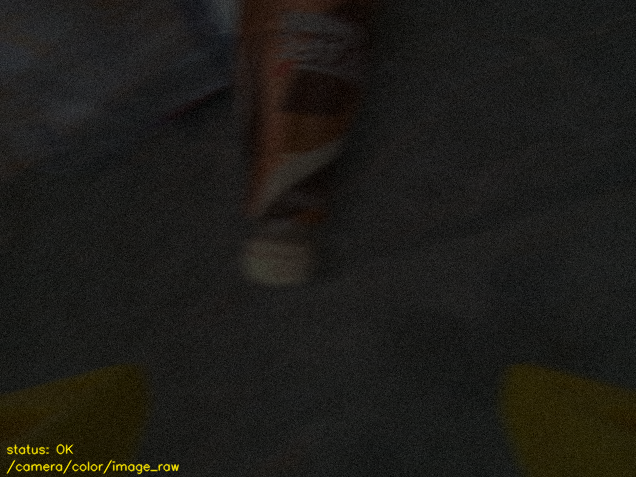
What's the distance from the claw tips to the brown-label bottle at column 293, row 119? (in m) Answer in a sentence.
The straight-line distance between the gripper tips and the brown-label bottle at column 293, row 119 is 0.104 metres.
